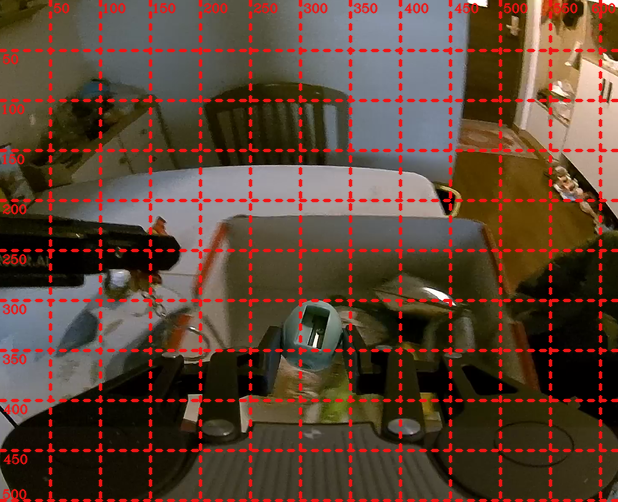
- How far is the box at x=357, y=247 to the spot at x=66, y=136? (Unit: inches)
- 47.8 inches.
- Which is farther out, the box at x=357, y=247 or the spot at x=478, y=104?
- The spot at x=478, y=104.
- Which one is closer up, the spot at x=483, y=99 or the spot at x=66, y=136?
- The spot at x=66, y=136.
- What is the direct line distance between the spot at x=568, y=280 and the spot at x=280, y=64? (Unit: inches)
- 43.6 inches.
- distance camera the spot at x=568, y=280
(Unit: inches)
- 18.3 inches.
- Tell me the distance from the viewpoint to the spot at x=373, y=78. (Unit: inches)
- 40.1 inches.
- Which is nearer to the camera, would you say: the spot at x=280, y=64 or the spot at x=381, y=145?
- The spot at x=280, y=64.
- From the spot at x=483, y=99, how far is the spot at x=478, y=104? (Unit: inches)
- 2.6 inches.
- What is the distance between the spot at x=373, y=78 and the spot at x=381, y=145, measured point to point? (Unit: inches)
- 11.3 inches.
